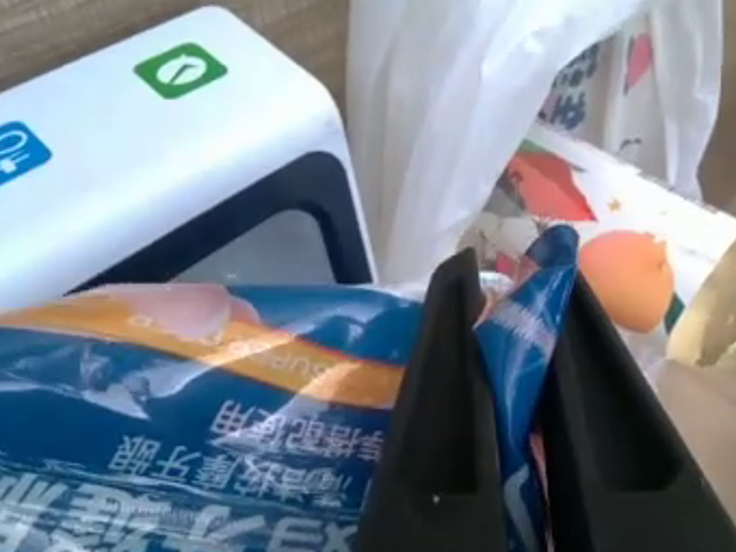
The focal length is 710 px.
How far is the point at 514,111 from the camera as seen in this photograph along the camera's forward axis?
0.625 feet

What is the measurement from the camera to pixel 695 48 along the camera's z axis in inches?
13.18

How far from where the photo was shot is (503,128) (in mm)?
192

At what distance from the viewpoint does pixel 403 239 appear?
0.218 metres

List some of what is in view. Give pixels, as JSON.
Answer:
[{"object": "blue snack packet", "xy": [55, 492]}]

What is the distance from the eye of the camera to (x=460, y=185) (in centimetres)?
20.0
